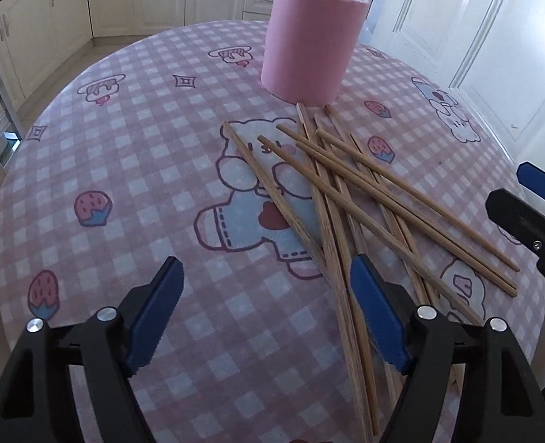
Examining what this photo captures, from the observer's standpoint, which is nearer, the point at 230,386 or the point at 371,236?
the point at 230,386

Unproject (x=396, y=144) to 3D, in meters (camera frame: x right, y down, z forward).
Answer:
(0.117, -0.069, 0.230)

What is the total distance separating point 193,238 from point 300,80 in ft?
0.523

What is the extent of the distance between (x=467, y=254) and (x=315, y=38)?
0.206m

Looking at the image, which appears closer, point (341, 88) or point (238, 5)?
point (341, 88)

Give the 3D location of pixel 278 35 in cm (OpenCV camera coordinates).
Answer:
(0.6, -15.3, 18.8)

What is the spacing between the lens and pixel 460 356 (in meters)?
0.061

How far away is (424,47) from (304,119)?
0.591 metres

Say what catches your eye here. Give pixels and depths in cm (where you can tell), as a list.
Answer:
- white door [486, 27]
- pink cup [310, 43]: 18.0 cm
- round pink-checked table [132, 163]: 17.0 cm

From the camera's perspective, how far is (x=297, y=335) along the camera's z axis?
13.5cm

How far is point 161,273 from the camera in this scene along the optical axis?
0.309ft

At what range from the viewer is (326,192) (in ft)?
0.568

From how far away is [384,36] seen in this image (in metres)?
0.668

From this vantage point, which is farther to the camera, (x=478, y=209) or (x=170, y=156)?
(x=478, y=209)

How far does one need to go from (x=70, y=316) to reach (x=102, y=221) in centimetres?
6.2

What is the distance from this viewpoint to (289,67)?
204 mm

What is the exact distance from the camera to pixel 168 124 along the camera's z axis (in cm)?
19.4

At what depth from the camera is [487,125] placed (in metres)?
0.386
